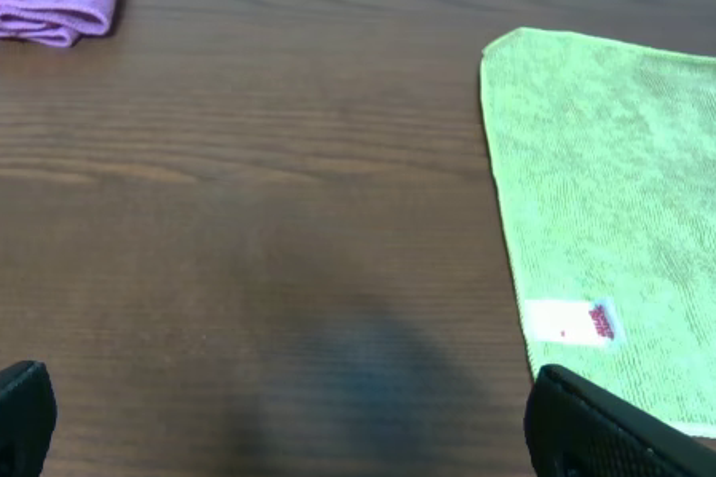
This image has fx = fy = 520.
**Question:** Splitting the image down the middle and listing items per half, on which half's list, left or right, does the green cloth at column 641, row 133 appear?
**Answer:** right

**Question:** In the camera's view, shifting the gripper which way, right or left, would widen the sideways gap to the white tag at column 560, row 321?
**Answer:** left

